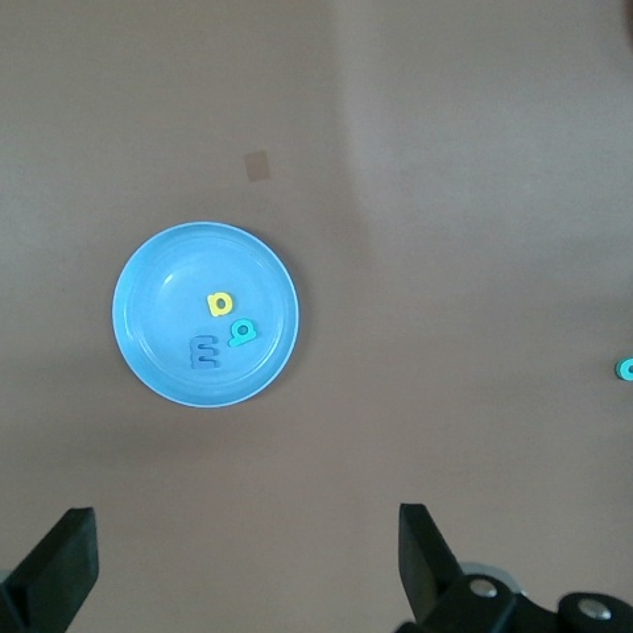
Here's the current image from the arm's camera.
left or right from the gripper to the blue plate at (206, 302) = left
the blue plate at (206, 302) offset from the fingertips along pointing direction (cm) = 40.0
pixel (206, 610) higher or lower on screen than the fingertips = lower
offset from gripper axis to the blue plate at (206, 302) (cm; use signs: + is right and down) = (-7.3, -4.9)
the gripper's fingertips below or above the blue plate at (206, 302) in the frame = below
